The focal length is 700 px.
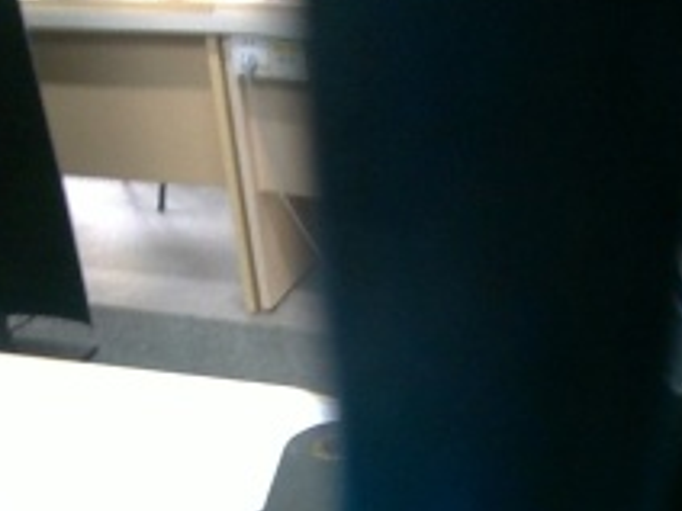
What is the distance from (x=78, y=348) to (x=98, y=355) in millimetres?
51

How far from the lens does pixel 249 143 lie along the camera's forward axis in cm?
162.3

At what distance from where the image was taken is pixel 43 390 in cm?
40.3

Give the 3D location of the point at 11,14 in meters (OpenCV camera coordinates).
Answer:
(-0.523, -0.389, 1.255)

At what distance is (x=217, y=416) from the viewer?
14.49 inches

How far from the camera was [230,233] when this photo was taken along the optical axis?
2.250m

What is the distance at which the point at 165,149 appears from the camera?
66.34 inches

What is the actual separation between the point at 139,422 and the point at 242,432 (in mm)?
54

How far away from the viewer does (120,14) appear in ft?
5.117

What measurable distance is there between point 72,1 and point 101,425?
142.6 centimetres

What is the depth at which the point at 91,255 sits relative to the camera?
7.090 feet

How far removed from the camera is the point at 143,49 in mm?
1590

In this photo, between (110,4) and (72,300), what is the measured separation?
61.4 centimetres

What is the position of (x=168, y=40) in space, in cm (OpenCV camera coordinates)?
(-34.9, -45.0, 156.7)

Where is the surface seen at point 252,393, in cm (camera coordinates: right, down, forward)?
(-4.6, 7.5, 38.6)

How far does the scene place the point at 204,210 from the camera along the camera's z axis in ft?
7.973
